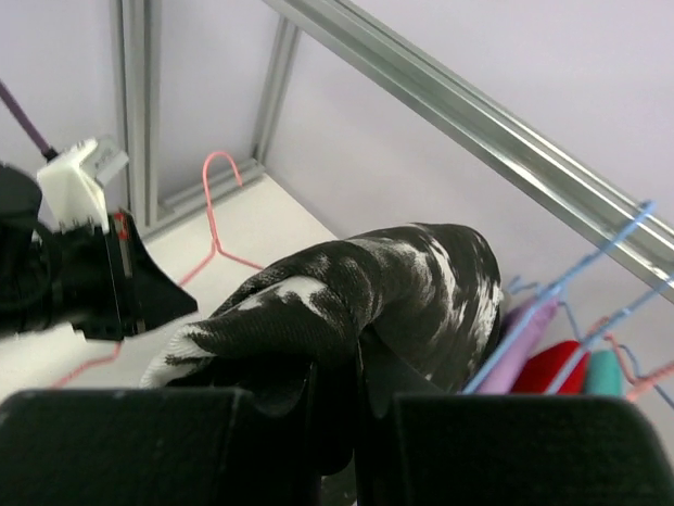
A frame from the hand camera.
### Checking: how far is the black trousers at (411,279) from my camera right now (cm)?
approximately 14.3 cm

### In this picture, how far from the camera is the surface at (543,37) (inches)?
approximately 20.4 in

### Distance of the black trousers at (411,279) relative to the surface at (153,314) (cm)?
approximately 29.1 cm

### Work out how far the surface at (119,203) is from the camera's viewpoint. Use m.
approximately 0.680 m

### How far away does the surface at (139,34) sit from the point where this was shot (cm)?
approximately 48.0 cm

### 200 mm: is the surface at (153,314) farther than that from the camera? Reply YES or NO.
YES

